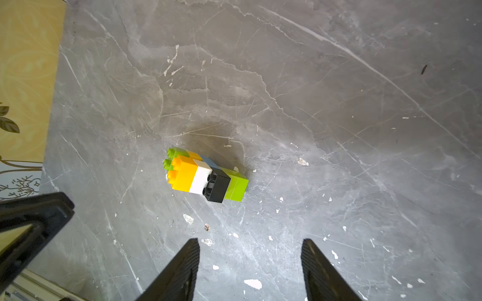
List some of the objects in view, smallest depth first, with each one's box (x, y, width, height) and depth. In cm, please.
- colorful toy building block: [167, 155, 31, 37], 19.2 cm
- colorful toy building block: [189, 159, 23, 35], 20.3 cm
- colorful toy building block: [203, 168, 28, 35], 20.4 cm
- colorful toy building block: [220, 167, 29, 35], 23.6 cm

